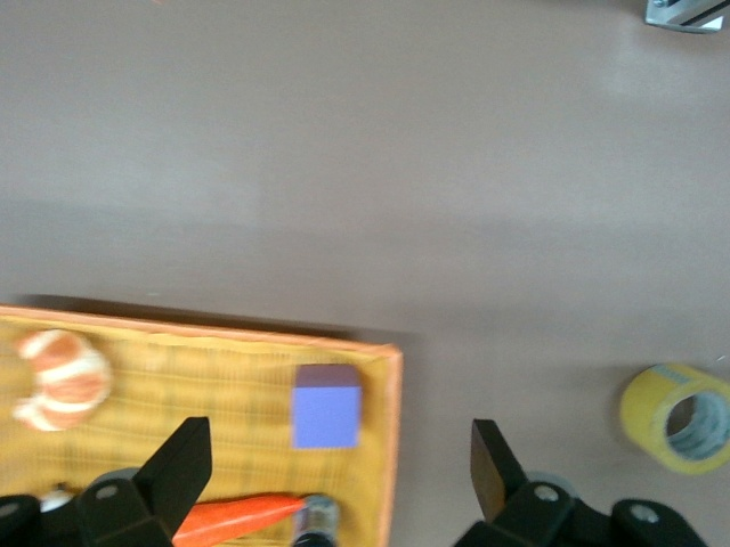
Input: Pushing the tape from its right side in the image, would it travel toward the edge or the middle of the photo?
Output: the middle
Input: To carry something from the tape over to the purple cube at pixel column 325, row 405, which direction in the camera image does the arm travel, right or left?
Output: left
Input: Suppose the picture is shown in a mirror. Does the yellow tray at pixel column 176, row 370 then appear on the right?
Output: yes
